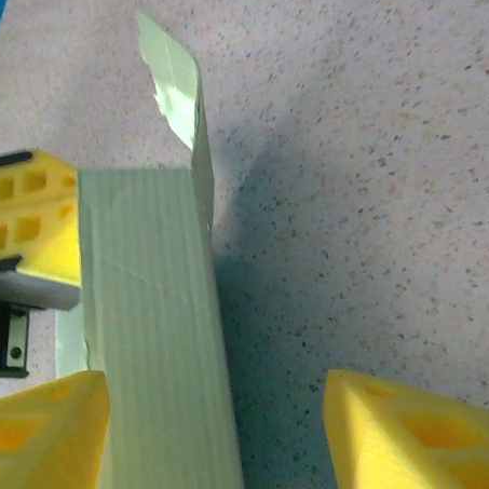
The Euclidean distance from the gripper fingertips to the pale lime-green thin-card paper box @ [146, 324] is 0.043 meters.
